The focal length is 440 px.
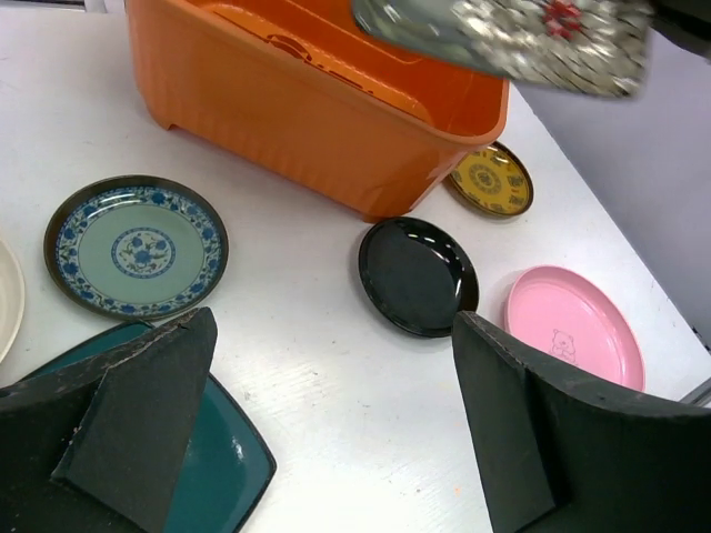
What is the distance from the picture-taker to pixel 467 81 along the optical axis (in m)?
0.547

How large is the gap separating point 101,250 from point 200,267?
0.085 meters

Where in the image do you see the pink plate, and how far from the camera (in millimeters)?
(572, 339), 546 millimeters

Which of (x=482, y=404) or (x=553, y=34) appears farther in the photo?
(x=553, y=34)

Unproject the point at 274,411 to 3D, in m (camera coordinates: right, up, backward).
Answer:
(-0.062, -0.122, -0.377)

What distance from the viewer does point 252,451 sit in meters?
0.336

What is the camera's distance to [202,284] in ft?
1.306

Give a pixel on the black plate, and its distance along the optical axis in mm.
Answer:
(418, 274), 498 mm

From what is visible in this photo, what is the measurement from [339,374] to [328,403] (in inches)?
1.18

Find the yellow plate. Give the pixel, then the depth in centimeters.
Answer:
(491, 178), 63.9 centimeters

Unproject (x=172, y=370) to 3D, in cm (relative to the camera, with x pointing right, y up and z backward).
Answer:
(-4.6, -2.7, -11.6)

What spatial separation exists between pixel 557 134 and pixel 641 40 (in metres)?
0.606

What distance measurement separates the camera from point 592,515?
0.068 m

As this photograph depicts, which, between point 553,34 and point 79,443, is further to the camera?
point 553,34

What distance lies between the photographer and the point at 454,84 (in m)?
0.569

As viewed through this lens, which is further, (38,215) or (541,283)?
(541,283)

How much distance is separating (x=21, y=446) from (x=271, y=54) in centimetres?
34.3

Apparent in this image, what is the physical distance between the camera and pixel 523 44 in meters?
0.262

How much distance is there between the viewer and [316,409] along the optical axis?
15.40 inches

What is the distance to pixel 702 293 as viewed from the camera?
2.201ft
